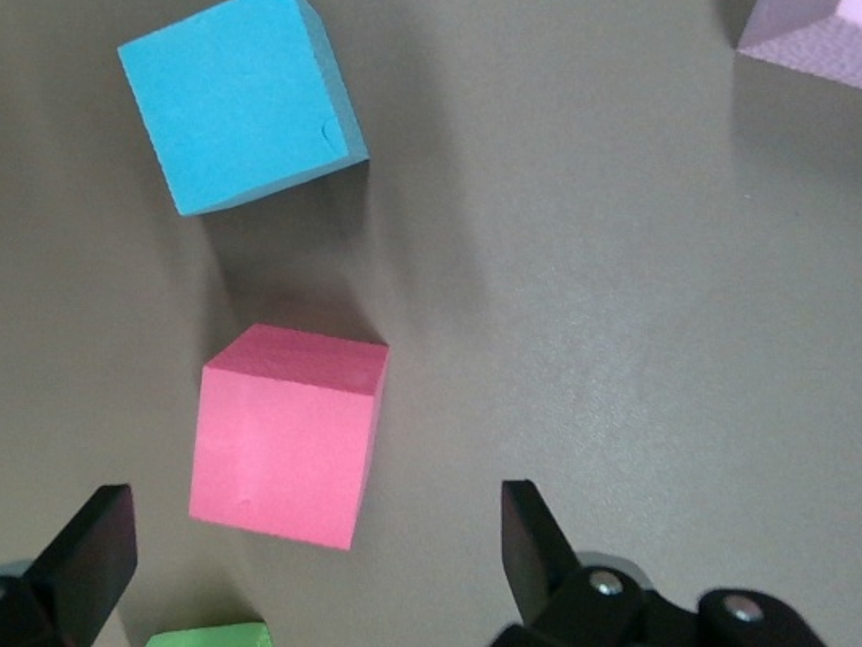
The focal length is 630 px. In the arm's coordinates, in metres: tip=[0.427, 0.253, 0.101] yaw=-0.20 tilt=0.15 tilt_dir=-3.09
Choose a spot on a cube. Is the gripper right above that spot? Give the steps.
Cube: at (289, 397)
Where the gripper would land: (346, 419)
Error right in the image ≈ -0.019 m
Error up in the image ≈ 0.007 m
Image right, in the arm's axes = (cos(yaw), sin(yaw)) = (cos(-0.20), sin(-0.20)) = (0.980, -0.199)
Image up, in the arm's axes = (-sin(yaw), cos(yaw)) = (0.199, 0.980)
Move = error right × image right + error up × image up = -0.019 × (0.980, -0.199) + 0.007 × (0.199, 0.980) = (-0.017, 0.011) m
New position = tip + move = (0.427, 0.253) + (-0.017, 0.011) = (0.410, 0.264) m
Distance to move = √((-0.017)² + 0.011²) = 0.02025 m
Lined up (within 0.02 m)? 0.02025 ≥ 0.02, so no
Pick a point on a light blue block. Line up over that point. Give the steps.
Light blue block: at (239, 91)
Where the gripper would land: (346, 419)
Error right in the image ≈ -0.032 m
Error up in the image ≈ 0.108 m
Image right, in the arm's axes = (cos(yaw), sin(yaw)) = (cos(-0.20), sin(-0.20)) = (0.980, -0.199)
Image up, in the arm's axes = (-sin(yaw), cos(yaw)) = (0.199, 0.980)
Move = error right × image right + error up × image up = -0.032 × (0.980, -0.199) + 0.108 × (0.199, 0.980) = (-0.010, 0.112) m
New position = tip + move = (0.427, 0.253) + (-0.010, 0.112) = (0.417, 0.365) m
Distance to move = √((-0.010)² + 0.112²) = 0.112 m
Lined up to begin with (within 0.02 m)? 0.112 ≥ 0.02, so no
